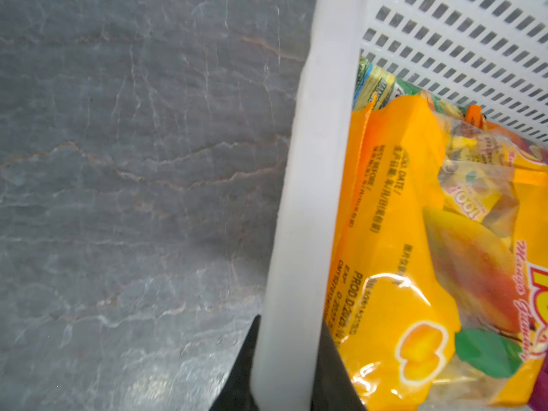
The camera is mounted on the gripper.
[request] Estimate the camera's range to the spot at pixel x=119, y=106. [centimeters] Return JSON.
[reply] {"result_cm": 15.1}
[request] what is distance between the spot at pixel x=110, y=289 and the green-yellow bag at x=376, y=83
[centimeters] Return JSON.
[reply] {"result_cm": 22.6}
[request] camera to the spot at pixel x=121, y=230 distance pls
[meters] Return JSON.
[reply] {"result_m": 0.149}
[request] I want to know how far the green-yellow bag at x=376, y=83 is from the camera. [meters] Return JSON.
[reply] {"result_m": 0.171}
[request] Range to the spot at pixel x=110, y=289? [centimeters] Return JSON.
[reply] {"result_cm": 14.7}
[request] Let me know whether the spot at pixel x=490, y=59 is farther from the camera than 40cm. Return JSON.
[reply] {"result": false}
